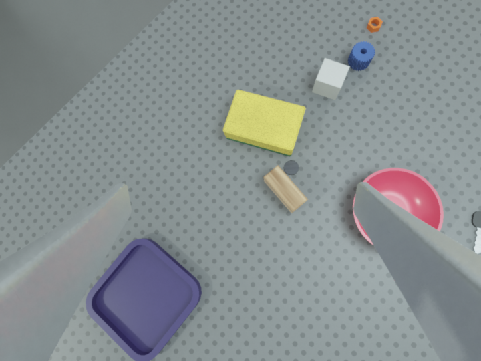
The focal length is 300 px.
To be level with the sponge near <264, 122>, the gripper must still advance 24.3 cm.
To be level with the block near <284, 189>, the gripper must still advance 19.6 cm.
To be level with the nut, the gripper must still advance 33.6 cm.
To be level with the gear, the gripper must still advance 29.0 cm.
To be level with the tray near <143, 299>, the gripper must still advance 15.9 cm.
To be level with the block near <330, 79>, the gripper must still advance 26.4 cm.
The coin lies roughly 25.7 cm from the fingertips.
